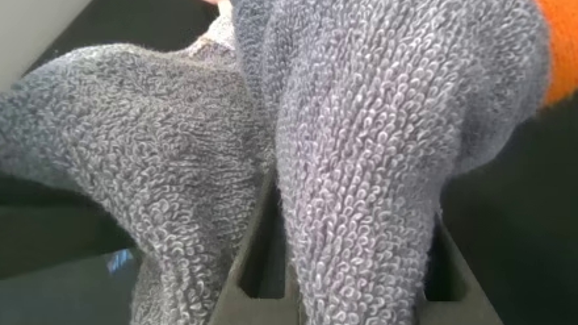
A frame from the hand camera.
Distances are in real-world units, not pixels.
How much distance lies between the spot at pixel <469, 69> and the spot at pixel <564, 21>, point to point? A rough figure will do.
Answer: approx. 3 centimetres
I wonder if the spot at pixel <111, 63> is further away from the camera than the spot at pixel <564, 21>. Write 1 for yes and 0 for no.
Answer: 1
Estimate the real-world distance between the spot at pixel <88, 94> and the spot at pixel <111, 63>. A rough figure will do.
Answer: approx. 1 centimetre
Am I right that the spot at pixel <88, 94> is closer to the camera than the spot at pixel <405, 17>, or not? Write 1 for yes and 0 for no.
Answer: 0
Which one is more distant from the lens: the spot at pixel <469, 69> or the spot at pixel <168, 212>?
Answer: the spot at pixel <168, 212>
